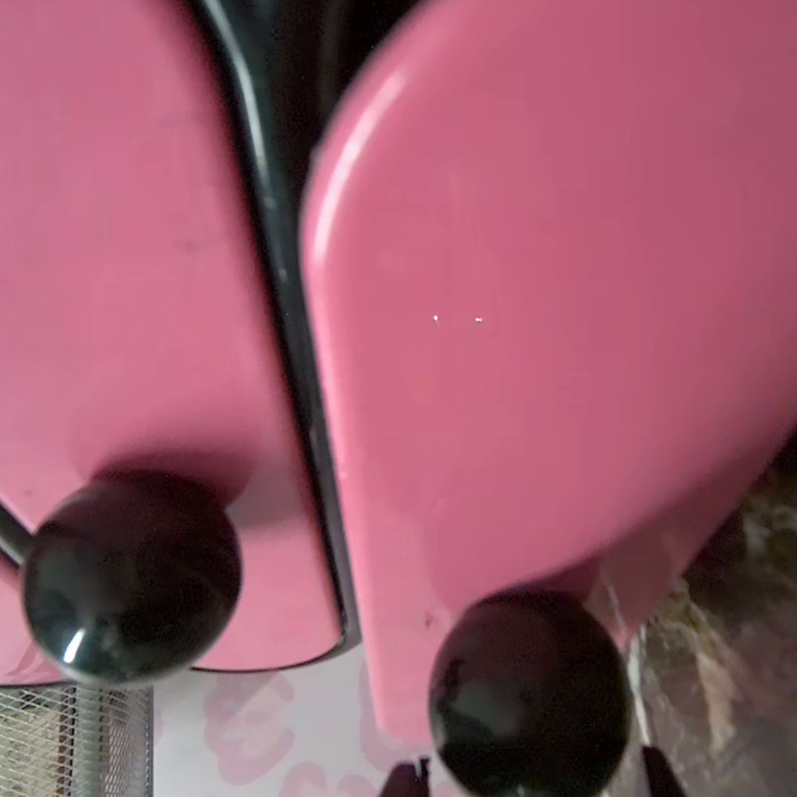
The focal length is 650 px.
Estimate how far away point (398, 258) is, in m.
0.050
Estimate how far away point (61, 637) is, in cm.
9.1
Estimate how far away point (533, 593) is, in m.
0.095
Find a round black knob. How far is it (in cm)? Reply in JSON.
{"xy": [529, 695], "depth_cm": 8.6}
